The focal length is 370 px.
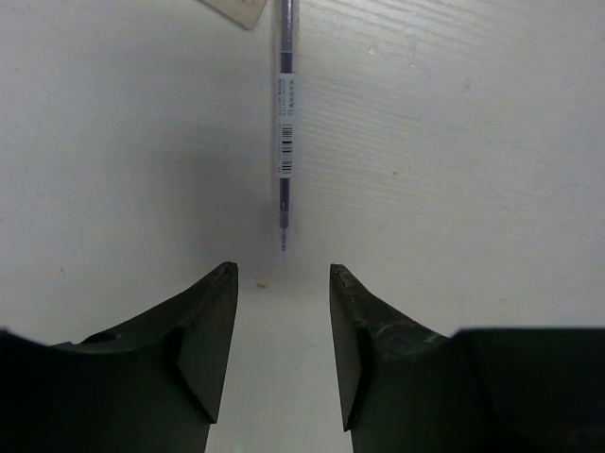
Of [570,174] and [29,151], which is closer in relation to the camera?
[29,151]

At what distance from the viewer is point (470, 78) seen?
170mm

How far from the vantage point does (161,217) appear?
19.7cm

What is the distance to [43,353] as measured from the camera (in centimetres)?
4.2

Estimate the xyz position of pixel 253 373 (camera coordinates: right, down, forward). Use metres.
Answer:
(-0.030, 0.103, 0.265)

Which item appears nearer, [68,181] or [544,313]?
[68,181]

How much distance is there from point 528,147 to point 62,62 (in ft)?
0.736

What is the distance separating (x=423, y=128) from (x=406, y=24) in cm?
4.8

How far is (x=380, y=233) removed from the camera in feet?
0.692

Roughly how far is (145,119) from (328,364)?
0.650ft

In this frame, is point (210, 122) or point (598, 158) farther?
point (598, 158)

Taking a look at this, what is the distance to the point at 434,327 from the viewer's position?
252mm

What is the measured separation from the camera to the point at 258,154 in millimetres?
182

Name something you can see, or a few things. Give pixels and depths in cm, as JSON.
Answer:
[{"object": "thin pale pen", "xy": [285, 124], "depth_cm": 17.4}, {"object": "table", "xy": [473, 142], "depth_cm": 18.6}]

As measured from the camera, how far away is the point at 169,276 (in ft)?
0.714

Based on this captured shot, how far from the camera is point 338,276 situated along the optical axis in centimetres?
12.8

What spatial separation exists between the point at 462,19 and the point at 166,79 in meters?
0.131

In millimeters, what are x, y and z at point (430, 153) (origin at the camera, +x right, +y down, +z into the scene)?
(69, -39, 188)
